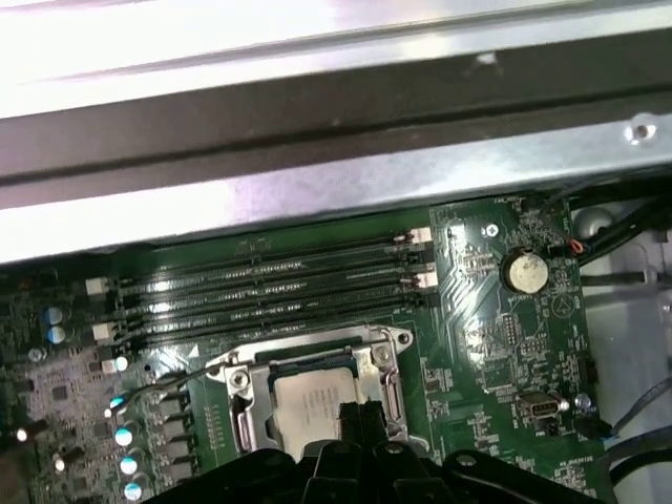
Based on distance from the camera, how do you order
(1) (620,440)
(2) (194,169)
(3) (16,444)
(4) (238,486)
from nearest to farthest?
(2) (194,169)
(4) (238,486)
(3) (16,444)
(1) (620,440)

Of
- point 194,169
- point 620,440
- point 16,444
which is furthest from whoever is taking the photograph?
point 620,440

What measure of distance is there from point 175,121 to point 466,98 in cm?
3.9

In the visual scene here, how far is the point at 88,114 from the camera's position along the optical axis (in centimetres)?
5.3

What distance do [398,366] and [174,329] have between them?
11.2 cm

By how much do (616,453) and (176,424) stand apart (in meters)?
0.21

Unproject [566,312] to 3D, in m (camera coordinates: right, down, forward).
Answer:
(0.121, 0.028, 0.215)

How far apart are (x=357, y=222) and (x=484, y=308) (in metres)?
0.08

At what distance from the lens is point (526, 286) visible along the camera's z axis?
207 millimetres

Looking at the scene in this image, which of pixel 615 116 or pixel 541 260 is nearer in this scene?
pixel 615 116

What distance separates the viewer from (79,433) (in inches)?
7.94

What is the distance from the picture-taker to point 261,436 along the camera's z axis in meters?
0.19

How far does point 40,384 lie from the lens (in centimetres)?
20.1

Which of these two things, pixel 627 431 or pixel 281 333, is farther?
pixel 627 431

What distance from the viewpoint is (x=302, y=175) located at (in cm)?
5.6

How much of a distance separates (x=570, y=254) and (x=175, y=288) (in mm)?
193

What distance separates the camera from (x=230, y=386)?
0.659 feet

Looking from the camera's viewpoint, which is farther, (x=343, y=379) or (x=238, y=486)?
(x=343, y=379)

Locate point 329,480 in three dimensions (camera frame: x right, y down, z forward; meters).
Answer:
(-0.001, 0.049, 0.091)

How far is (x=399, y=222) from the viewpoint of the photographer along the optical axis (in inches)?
8.19

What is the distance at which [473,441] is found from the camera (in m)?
0.21

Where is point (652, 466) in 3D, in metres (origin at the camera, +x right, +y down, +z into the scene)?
(0.178, 0.117, 0.231)

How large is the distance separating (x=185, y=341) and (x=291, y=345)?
0.05 m
